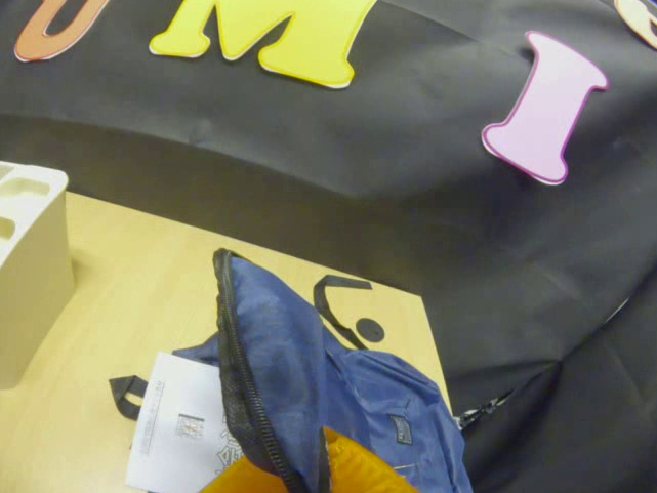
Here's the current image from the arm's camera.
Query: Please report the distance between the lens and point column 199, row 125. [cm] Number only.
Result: 51.3
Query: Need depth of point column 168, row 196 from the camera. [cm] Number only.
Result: 60.3
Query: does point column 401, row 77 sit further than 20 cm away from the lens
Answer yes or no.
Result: yes
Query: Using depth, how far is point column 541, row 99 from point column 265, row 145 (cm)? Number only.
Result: 45.5
